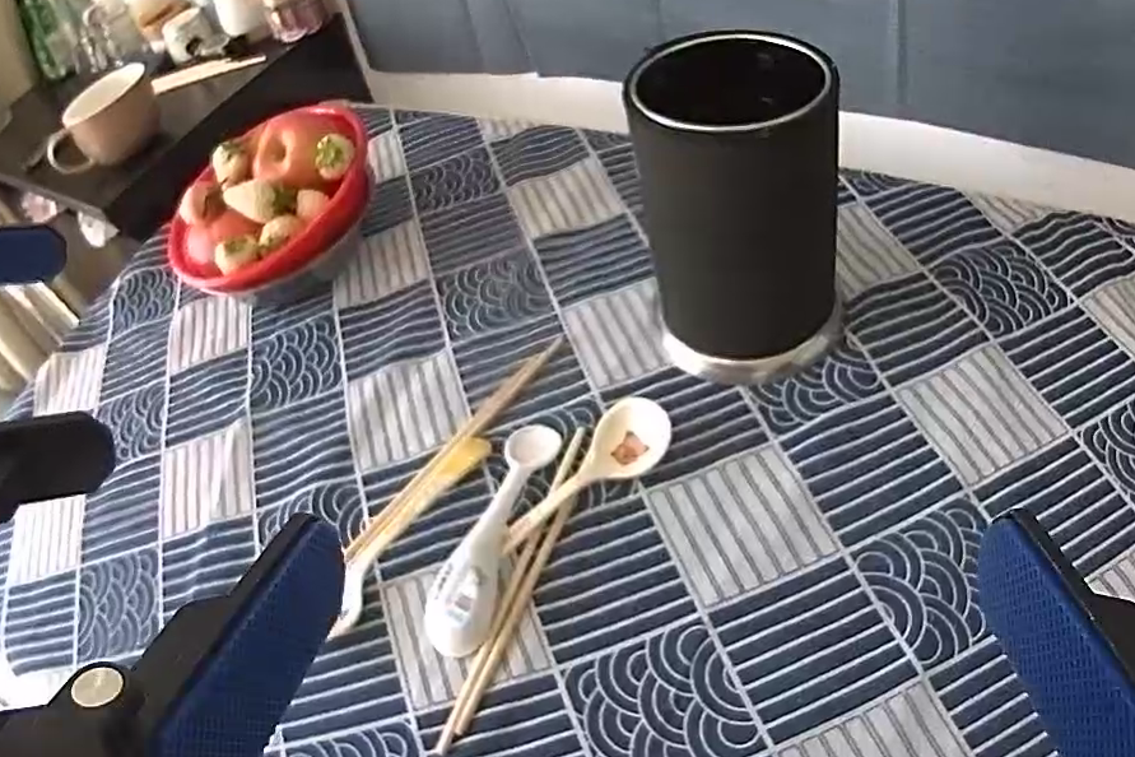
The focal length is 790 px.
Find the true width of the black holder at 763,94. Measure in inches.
4

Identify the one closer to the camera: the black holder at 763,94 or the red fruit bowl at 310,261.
black holder

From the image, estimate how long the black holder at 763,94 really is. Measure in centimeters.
20

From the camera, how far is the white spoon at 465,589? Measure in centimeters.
35

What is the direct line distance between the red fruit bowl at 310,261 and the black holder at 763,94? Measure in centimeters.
32

